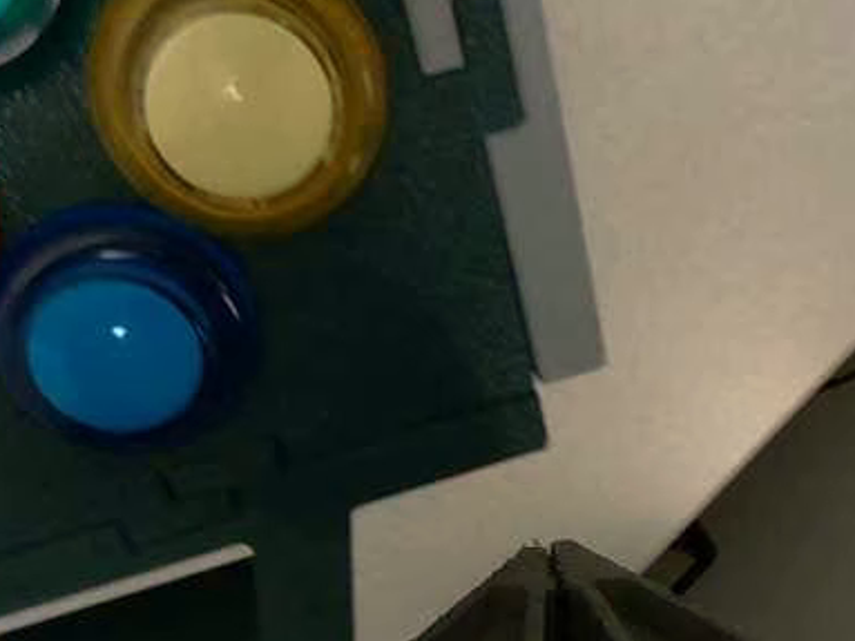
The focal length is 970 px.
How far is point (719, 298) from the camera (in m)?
0.242
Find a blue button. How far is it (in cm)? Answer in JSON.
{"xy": [110, 342], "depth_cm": 11.5}
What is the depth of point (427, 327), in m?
0.133
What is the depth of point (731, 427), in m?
0.263
